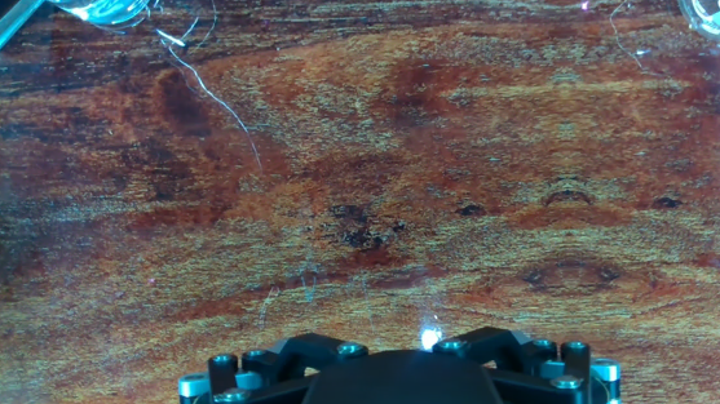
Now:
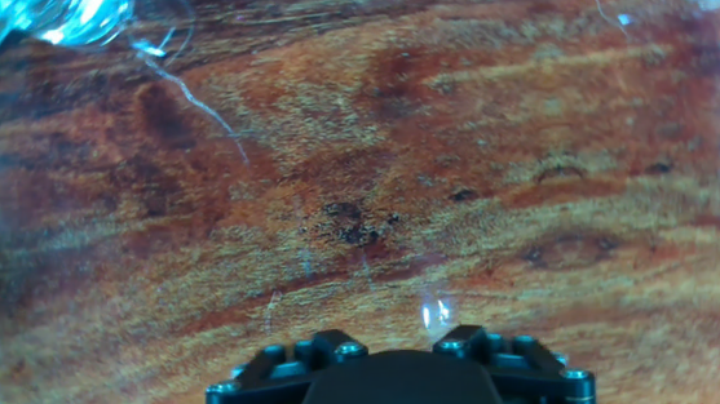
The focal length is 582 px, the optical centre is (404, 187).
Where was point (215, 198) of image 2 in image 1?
[224, 187]
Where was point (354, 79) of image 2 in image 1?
[374, 85]
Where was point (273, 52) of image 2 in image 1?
[296, 50]
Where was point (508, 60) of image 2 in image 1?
[526, 80]
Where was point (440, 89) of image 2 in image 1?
[457, 103]
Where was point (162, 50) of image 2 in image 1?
[186, 39]
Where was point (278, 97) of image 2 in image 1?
[297, 95]
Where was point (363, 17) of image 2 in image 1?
[388, 25]
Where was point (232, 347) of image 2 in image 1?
[223, 338]
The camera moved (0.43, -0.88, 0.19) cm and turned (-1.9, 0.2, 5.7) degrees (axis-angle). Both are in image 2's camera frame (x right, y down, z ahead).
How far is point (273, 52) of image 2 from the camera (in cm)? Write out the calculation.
Match in image 1: (296, 50)
Lens distortion: small
With the camera's turn undone = (296, 50) rotated by (1.9, -0.2, -5.7) degrees = (279, 41)
Shift in y = 41 - 52 = -11 px
Pixels from centre = 41 - 187 = -146 px
Depth = (focal length · move down - pixels from centre · move ahead) / shift = (582 · (-0.88) - (-146) · 0.19) / (-11) = (-512.16 - (-27.74)) / (-11) = -484.42 / (-11) = 44.0 cm
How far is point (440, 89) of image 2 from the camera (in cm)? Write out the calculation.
Match in image 1: (457, 103)
Lens distortion: small
With the camera's turn undone = (457, 103) rotated by (1.9, -0.2, -5.7) degrees = (446, 78)
Shift in y = 78 - 89 = -11 px
Pixels from centre = 78 - 187 = -109 px
Depth = (focal length · move down - pixels from centre · move ahead) / shift = (582 · (-0.88) - (-109) · 0.19) / (-11) = (-512.16 - (-20.71)) / (-11) = -491.45 / (-11) = 44.7 cm
